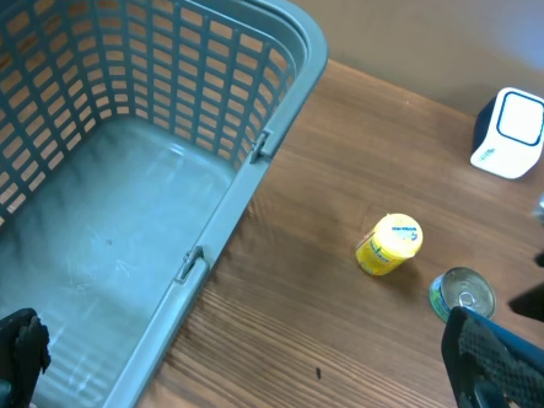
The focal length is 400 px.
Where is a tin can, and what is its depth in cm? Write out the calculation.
Pixel: (461, 288)
Endpoints: (429, 296), (492, 291)
Span in the image = √((492 - 429)² + (296 - 291)²) = 63 px
Actual span ≈ 8.2 cm
Depth = focal length · actual span / span in the image = 400 · 8.2 / 63 = 52.1 cm
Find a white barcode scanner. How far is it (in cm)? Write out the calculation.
Pixel: (510, 128)
Endpoints: (496, 174), (523, 91)
Span in the image = √((523 - 496)² + (174 - 91)²) = 87 px
Actual span ≈ 14.2 cm
Depth = focal length · actual span / span in the image = 400 · 14.2 / 87 = 65.3 cm
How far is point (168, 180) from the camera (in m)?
0.551
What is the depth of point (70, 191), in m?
0.519
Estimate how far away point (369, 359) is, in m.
0.495
